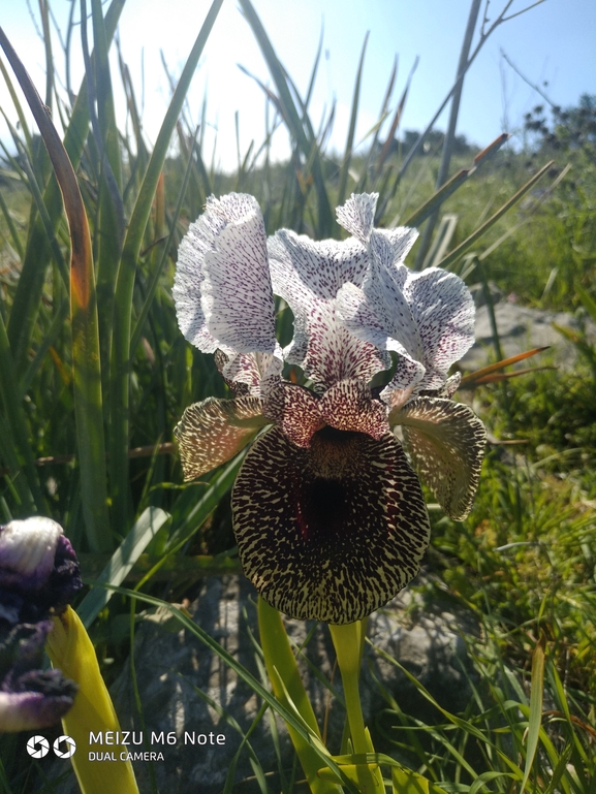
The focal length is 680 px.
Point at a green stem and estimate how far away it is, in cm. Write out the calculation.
Position in the image: (352, 697)
Edges: (344, 625), (367, 792)
Size in pixels = √((367 − 344)² + (792 − 625)²) = 169 px
Real size ≈ 5.7 cm
Distance from the camera = focal length × real size / size in pixels = 680 × 5.7 / 169 = 22.9 cm
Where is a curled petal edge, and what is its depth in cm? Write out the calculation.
Position in the image: (444, 449)
Edges: (422, 397), (468, 513)
Size in pixels = √((468 − 422)² + (513 − 397)²) = 125 px
Real size ≈ 4.4 cm
Distance from the camera = focal length × real size / size in pixels = 680 × 4.4 / 125 = 23.9 cm
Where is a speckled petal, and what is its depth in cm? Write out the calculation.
Position in the image: (330, 522)
Edges: (237, 479), (418, 566)
Size in pixels = √((418 − 237)² + (566 − 479)²) = 201 px
Real size ≈ 6.5 cm
Distance from the camera = focal length × real size / size in pixels = 680 × 6.5 / 201 = 22.0 cm
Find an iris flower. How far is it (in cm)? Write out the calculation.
Position in the image: (335, 419)
Edges: (251, 196), (366, 614)
Size in pixels = √((366 − 251)² + (614 − 196)²) = 434 px
Real size ≈ 15.1 cm
Distance from the camera = focal length × real size / size in pixels = 680 × 15.1 / 434 = 23.7 cm
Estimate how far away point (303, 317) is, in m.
0.25
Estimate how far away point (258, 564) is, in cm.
21.7
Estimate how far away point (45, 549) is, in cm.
17.9
